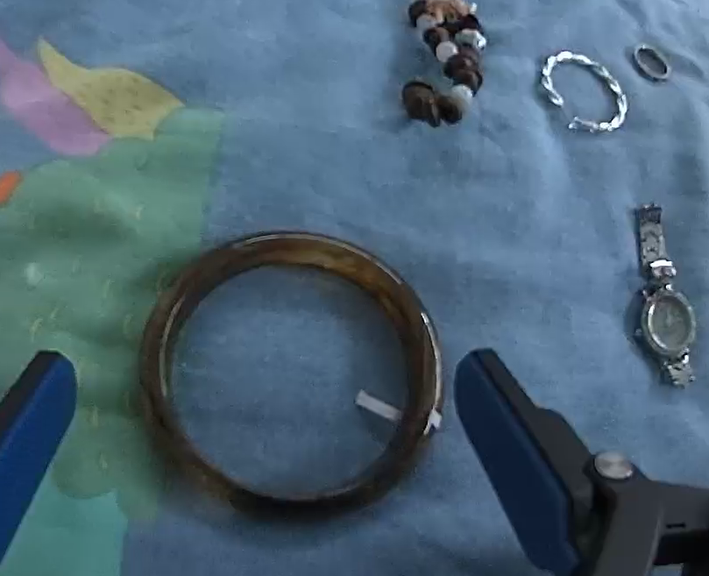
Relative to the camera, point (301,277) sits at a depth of 5.7 inches.
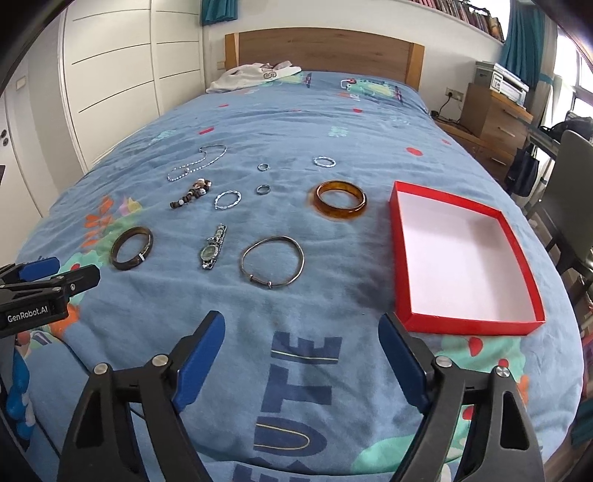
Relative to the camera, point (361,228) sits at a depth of 10.9 inches.
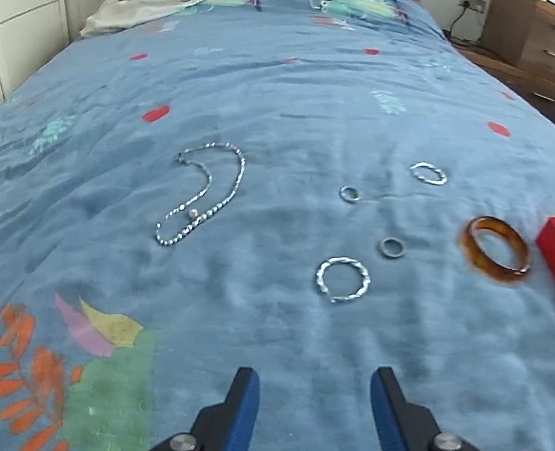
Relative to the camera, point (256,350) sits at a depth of 8.9 inches.
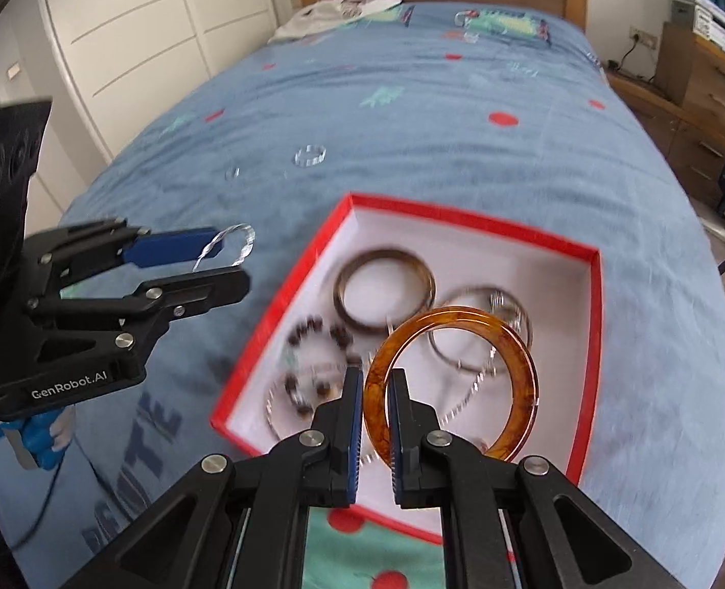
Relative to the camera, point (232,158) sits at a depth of 15.4 inches.
